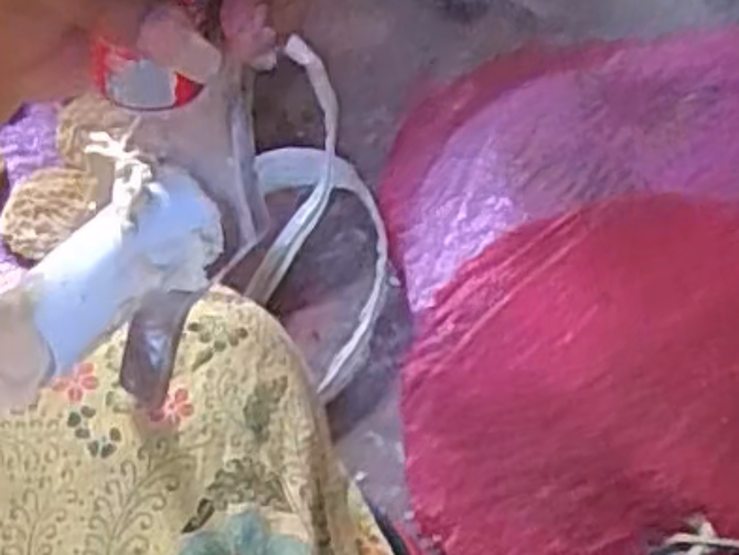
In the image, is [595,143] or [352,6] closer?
[595,143]

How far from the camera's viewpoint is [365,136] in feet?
2.63

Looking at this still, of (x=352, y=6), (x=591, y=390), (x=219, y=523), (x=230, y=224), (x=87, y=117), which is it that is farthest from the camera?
(x=352, y=6)

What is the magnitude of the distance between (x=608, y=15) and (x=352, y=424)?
449 mm

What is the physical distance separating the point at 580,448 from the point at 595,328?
8.1 cm

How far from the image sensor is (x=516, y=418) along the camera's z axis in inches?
27.31

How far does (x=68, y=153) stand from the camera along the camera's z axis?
2.529 feet

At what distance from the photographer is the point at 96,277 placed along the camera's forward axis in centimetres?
35.3

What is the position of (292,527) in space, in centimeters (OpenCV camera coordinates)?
(-3.6, 11.3, 50.2)

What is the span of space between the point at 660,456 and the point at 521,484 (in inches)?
3.25

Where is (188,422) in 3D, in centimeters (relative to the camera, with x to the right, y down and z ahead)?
(-8.3, 6.7, 50.3)

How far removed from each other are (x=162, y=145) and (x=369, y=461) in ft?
1.15

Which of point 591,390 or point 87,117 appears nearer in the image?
point 591,390

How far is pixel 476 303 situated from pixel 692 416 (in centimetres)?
14.3

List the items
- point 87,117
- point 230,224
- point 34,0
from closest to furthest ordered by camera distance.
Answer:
point 34,0, point 230,224, point 87,117

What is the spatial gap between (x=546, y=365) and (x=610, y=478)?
0.08m

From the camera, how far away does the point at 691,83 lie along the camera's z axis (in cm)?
82.7

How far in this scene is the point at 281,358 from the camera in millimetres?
562

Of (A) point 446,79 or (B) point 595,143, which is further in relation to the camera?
(A) point 446,79

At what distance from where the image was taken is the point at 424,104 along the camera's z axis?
0.85 m

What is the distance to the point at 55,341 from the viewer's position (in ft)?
1.11

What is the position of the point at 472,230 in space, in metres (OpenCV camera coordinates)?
(0.069, -0.032, 0.760)

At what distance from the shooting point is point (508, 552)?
65.6 cm
